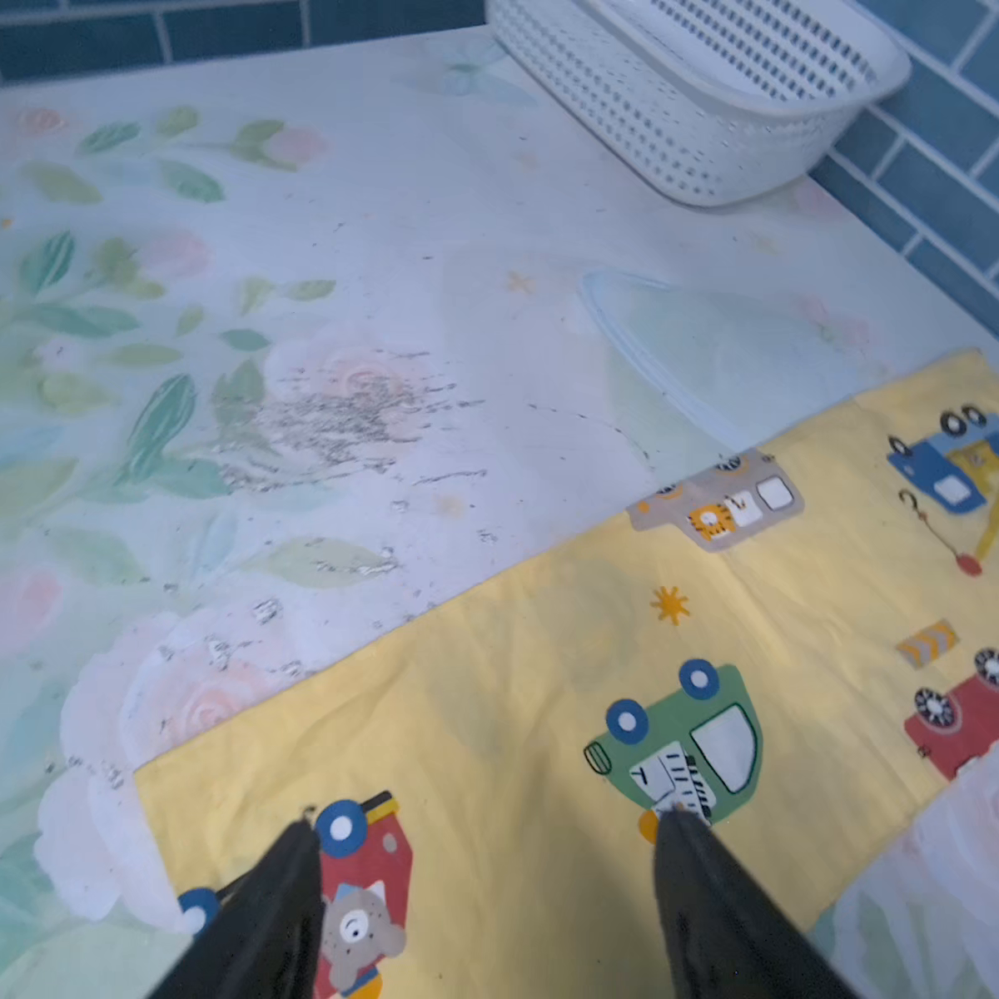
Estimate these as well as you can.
how much left or right till im lined up with the white perforated plastic basket at 722,91
Answer in mm.

158 mm right.

Project the fingertip-to-white perforated plastic basket at 722,91 vector onto the approach axis: how long is it, in mm?

~385 mm.

How far is the white perforated plastic basket at 722,91 displaced vertically from the end effector's aim, in the end effector frame, in mm?

156 mm up.

